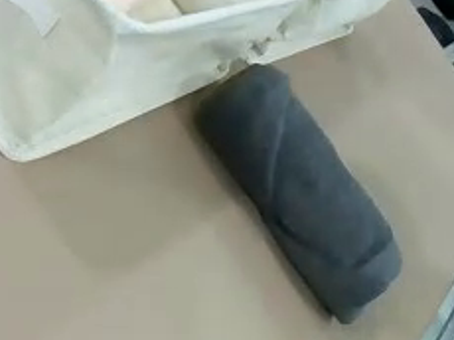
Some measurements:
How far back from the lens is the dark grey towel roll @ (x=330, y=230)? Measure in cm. Around 55.5 cm.
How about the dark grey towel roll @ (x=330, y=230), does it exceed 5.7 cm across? yep
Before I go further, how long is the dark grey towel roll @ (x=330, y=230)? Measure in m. close to 0.205 m
